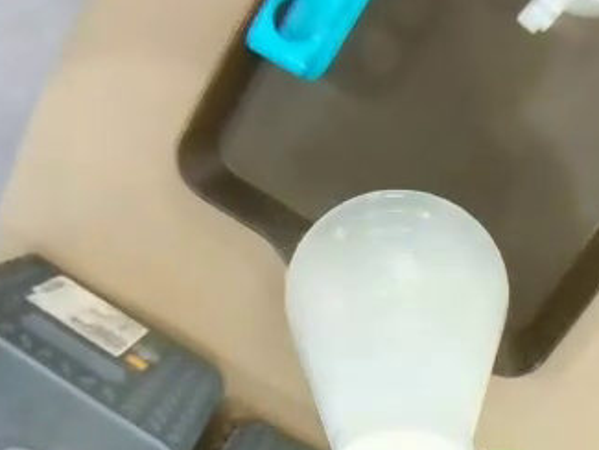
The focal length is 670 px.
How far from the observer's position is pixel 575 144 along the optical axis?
412 mm

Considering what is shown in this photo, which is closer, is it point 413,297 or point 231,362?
point 413,297

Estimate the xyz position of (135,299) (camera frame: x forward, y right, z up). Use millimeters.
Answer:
(509, -128, -56)

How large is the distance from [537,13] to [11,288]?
15.11 inches

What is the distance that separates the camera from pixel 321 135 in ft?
1.46

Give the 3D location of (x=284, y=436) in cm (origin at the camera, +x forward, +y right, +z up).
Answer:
(50.5, -1.3, -16.4)

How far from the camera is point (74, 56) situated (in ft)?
1.55

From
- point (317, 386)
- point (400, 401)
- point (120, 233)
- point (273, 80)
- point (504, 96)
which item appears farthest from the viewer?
point (120, 233)

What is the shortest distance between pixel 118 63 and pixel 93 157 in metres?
0.07

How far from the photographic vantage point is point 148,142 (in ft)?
1.56

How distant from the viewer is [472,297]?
0.20 metres

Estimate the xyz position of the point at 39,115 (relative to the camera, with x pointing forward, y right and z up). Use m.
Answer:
(0.489, -0.200, 0.088)

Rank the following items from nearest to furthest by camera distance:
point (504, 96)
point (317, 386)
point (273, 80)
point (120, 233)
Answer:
point (317, 386), point (504, 96), point (273, 80), point (120, 233)

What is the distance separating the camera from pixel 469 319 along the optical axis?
19.0cm

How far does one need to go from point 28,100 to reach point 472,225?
145.1cm

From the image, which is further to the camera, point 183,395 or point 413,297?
point 183,395

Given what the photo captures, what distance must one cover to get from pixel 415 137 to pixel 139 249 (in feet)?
0.72

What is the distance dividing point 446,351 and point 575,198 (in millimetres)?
293

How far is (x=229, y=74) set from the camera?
42.8 cm

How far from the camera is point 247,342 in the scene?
498 millimetres

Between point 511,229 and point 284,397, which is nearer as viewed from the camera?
point 511,229

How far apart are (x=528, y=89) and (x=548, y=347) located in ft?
0.56

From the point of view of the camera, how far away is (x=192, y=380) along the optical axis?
471 mm
